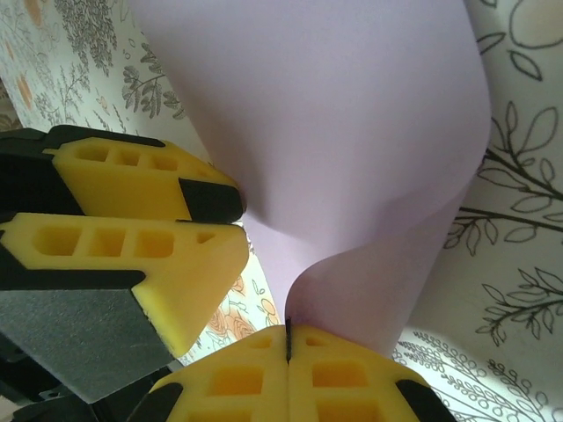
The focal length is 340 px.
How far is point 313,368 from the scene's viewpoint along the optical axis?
0.068 meters

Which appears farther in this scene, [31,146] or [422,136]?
[31,146]

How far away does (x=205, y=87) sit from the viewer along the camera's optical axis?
122 millimetres

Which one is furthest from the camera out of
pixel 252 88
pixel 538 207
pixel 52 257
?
pixel 252 88

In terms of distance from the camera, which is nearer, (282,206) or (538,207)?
(538,207)

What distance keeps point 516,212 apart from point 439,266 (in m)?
0.022

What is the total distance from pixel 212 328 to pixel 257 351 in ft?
0.519

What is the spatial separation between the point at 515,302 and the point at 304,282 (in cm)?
4.5

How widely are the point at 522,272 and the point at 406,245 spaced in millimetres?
24

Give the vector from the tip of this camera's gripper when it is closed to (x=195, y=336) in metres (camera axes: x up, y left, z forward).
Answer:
(-0.002, 0.027, 0.008)

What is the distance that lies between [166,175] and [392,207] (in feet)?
0.256

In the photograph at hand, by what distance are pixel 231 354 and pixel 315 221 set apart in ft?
0.153

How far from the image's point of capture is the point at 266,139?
0.353 feet

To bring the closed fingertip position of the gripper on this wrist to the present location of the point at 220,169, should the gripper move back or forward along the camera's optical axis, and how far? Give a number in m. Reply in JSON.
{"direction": "forward", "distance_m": 0.042}

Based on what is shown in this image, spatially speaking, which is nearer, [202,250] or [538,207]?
[538,207]

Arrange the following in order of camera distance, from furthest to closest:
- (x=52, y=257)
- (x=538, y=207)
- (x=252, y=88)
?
(x=252, y=88), (x=52, y=257), (x=538, y=207)

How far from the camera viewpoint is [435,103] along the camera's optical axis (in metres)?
0.066

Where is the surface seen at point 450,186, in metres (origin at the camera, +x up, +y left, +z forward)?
(0.005, -0.034, 0.070)

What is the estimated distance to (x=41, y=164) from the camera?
0.357ft

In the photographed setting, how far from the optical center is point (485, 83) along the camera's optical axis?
0.059m

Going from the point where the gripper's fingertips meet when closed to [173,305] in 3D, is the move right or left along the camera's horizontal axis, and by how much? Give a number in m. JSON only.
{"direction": "left", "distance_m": 0.030}

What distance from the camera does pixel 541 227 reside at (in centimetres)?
6.1

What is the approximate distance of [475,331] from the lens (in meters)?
0.079

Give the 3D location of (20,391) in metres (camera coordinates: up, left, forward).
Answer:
(-0.055, 0.080, 0.103)

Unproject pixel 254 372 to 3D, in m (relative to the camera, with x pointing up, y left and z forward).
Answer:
(-0.033, 0.006, 0.070)

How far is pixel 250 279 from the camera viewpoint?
0.153 m

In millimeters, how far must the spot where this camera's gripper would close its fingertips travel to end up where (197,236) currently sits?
39
